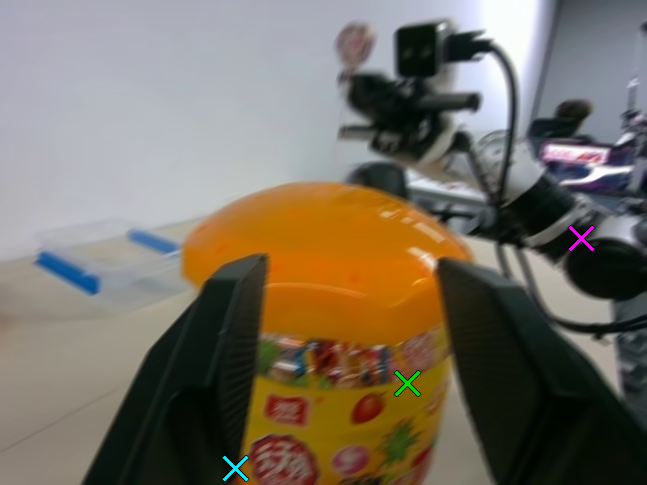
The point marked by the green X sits 6.4 inches from the camera.
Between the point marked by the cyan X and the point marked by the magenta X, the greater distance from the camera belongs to the point marked by the magenta X.
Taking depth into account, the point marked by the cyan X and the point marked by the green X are 4.2 inches apart.
